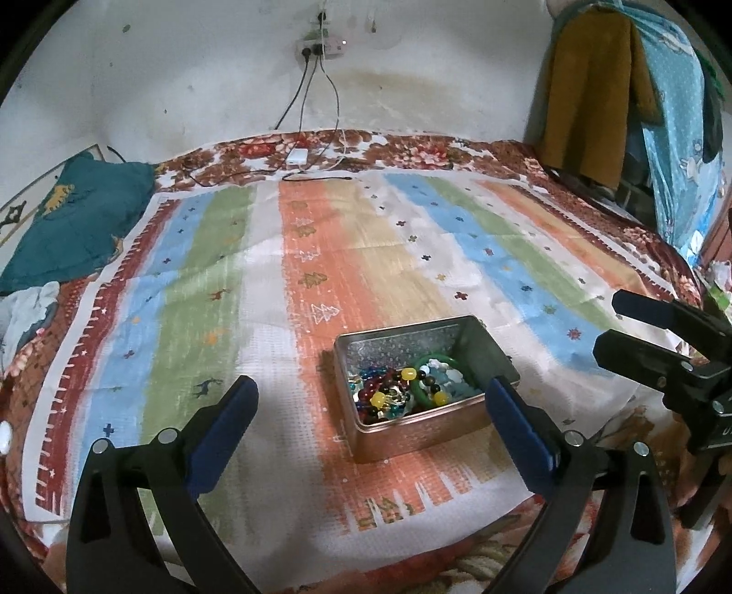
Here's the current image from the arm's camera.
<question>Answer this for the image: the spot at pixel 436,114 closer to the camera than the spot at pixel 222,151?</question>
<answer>no</answer>
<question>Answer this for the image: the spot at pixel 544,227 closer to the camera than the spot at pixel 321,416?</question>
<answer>no</answer>
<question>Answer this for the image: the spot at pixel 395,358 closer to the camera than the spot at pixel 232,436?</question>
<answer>no</answer>
